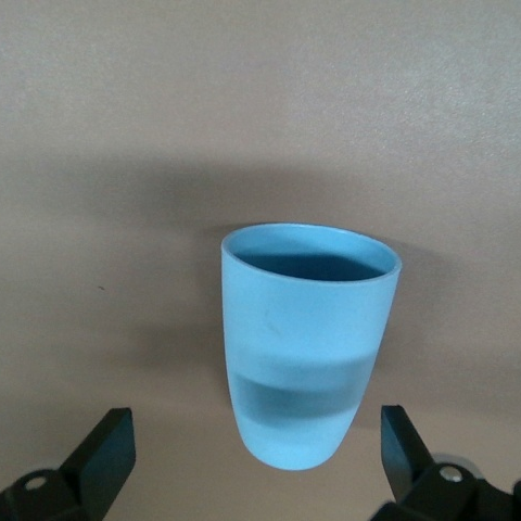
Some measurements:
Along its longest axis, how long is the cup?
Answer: Approx. 4.7 inches
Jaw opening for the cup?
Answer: Approx. 2.8 inches
